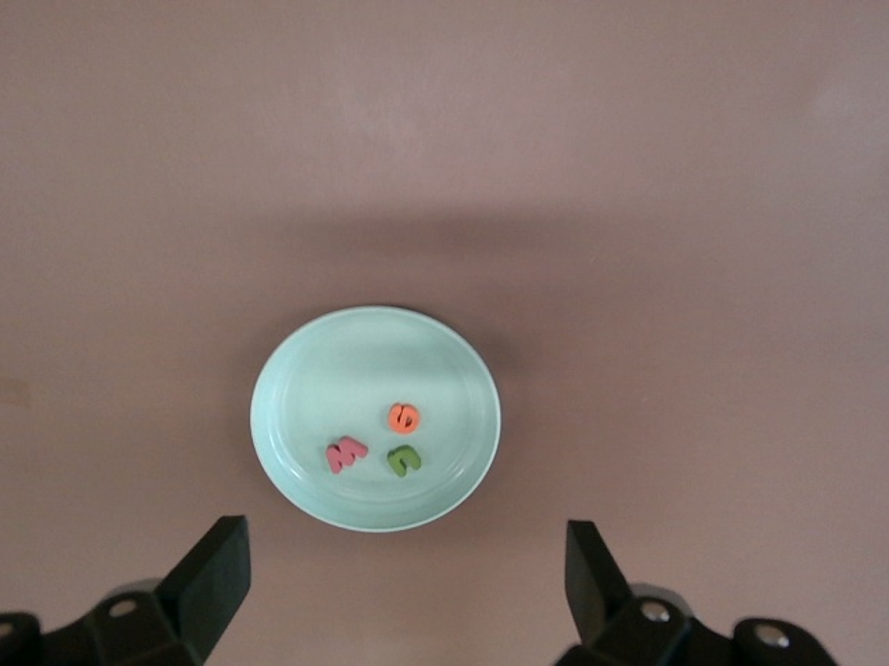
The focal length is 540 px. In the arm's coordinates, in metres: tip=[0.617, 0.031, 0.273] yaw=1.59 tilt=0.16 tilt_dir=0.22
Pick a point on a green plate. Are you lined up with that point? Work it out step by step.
Green plate: pixel (349, 376)
Where the gripper would land: (418, 321)
Offset right in the image ~ -0.057 m
Offset up in the image ~ -0.050 m
Image right, in the arm's axes = (cos(yaw), sin(yaw)) = (cos(1.59), sin(1.59)) = (-0.019, 1.000)
Image up, in the arm's axes = (-sin(yaw), cos(yaw)) = (-1.000, -0.019)
Move = offset right * image right + offset up * image up = -0.057 * (-0.019, 1.000) + (-0.050) * (-1.000, -0.019) = (0.051, -0.056) m
Goal = tip + move = (0.617, 0.031) + (0.051, -0.056) = (0.668, -0.025) m
Length of the move = sqrt(0.051**2 + (-0.056)**2) = 0.076 m
Lined up (within 0.02 m)? 0.076 >= 0.02, so no
